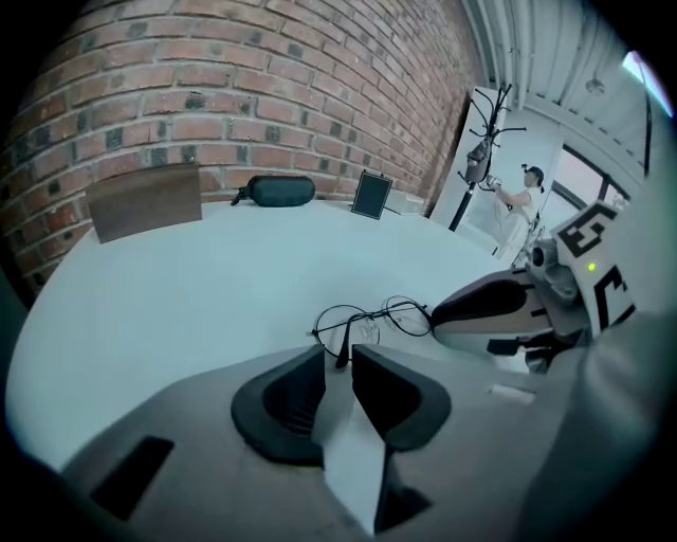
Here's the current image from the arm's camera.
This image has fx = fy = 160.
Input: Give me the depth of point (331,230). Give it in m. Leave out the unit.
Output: 0.313
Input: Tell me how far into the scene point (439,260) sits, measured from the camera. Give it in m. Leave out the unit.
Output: 0.332
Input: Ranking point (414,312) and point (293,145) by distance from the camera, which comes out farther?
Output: point (293,145)
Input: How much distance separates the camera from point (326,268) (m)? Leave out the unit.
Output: 0.208
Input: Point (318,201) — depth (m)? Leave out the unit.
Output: 0.480
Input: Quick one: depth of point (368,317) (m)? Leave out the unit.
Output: 0.160
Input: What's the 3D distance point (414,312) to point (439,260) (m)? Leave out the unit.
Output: 0.217
